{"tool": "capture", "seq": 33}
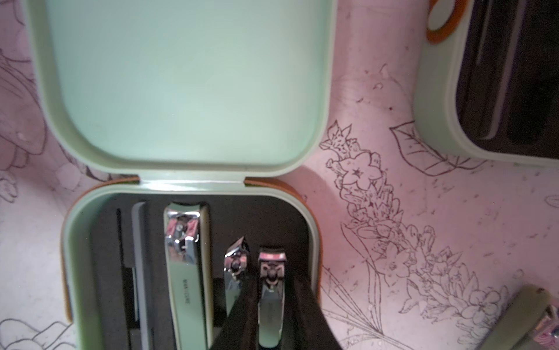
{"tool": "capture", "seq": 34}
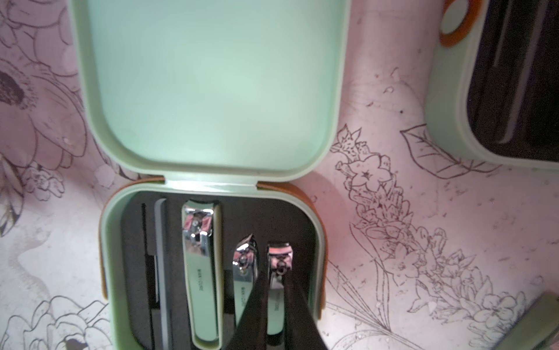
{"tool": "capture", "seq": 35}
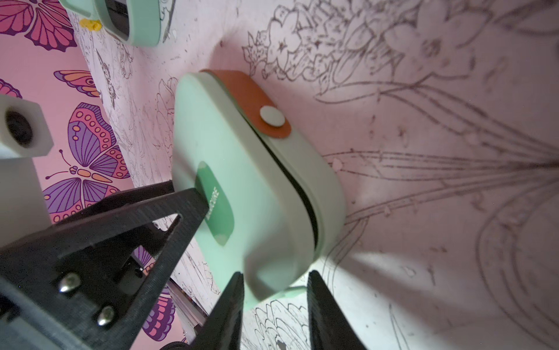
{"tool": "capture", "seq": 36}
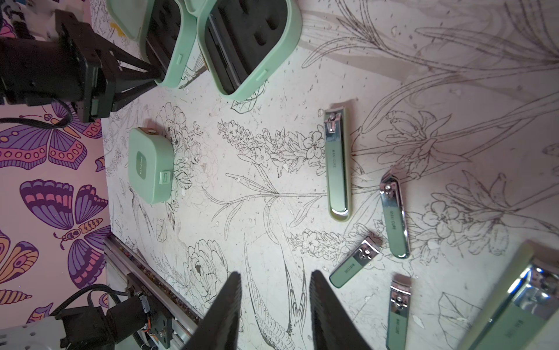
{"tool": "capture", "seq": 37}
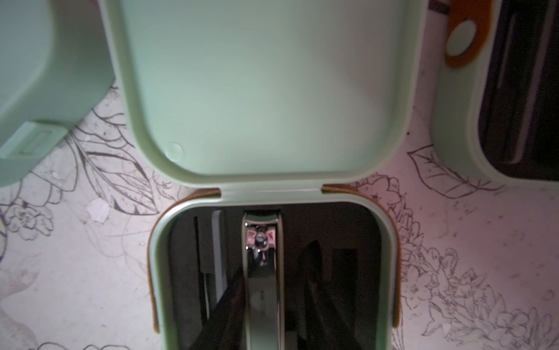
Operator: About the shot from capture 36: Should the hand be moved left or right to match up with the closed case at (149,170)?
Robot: left
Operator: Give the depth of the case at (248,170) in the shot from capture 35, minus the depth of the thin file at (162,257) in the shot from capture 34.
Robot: -2.2 centimeters
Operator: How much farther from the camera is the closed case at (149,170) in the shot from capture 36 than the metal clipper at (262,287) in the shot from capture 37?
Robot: 22.9 centimeters
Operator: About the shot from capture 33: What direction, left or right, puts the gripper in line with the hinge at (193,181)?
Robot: left
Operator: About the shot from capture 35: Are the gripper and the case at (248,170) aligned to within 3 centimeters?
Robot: nope
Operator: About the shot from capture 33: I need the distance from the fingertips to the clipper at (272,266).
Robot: ~1.5 centimeters
